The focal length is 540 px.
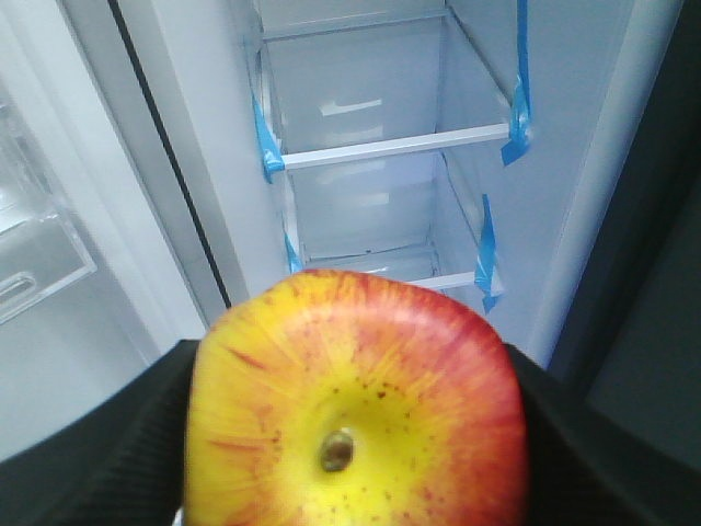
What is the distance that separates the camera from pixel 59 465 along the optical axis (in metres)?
0.07

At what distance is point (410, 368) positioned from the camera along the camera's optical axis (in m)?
0.09

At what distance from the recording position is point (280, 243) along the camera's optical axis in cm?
71.2

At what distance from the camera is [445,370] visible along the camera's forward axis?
91mm

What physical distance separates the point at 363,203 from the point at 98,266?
80.3 centimetres

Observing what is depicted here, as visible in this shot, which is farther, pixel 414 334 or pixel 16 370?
pixel 16 370

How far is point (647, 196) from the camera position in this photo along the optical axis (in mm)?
467

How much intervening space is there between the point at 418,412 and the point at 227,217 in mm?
382

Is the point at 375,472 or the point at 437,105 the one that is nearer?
the point at 375,472

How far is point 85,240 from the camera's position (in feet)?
0.91

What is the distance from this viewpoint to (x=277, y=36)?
0.82 m

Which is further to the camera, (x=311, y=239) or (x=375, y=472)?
(x=311, y=239)

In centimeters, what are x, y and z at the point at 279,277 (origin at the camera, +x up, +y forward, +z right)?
(-3.9, 67.5, -8.7)

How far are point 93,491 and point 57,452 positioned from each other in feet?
0.04

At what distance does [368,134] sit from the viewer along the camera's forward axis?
3.198 ft

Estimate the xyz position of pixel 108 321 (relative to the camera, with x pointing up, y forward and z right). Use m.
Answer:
(-0.050, 0.360, -0.159)

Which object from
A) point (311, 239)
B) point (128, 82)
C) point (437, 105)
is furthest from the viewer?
point (311, 239)

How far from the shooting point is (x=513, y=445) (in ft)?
0.29

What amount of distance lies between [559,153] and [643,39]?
14.9 centimetres

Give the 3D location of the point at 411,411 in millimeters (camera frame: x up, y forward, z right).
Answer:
(-27, 90, 10)

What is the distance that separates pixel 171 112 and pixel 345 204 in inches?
29.30

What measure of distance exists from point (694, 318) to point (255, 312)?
1.939 feet

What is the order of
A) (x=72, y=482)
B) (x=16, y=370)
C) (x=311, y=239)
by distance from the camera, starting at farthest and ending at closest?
1. (x=311, y=239)
2. (x=16, y=370)
3. (x=72, y=482)
